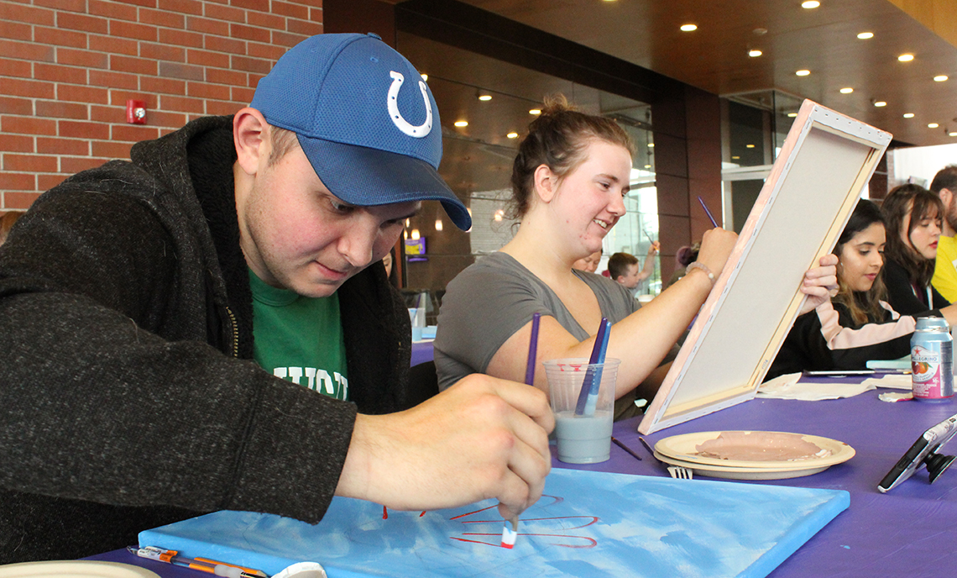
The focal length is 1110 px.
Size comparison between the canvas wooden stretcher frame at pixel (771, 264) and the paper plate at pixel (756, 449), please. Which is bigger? Going with the canvas wooden stretcher frame.
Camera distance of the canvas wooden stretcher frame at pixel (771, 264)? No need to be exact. Around 5 feet.
